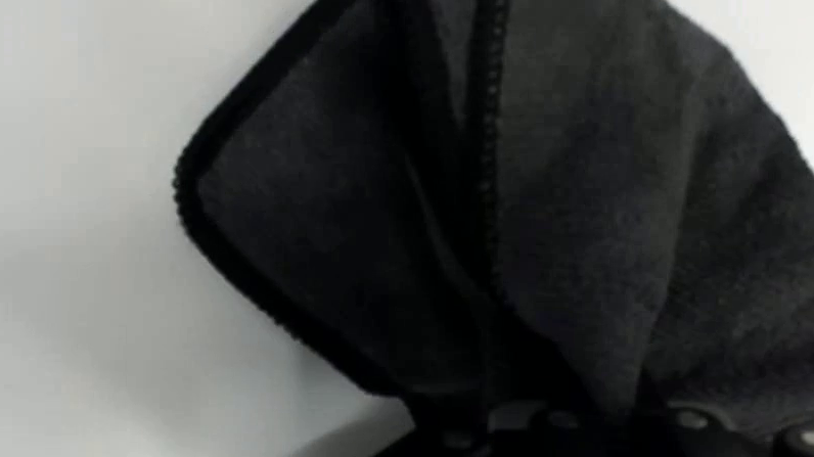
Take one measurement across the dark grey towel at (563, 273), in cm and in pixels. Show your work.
Real size: about 9.2 cm
Edge pixels: (447, 403), (744, 74)
Apparent size = sqrt((744 - 447)^2 + (403 - 74)^2) = 443 px
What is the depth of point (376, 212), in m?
0.159
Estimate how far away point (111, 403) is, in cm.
18.4
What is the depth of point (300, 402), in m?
0.185
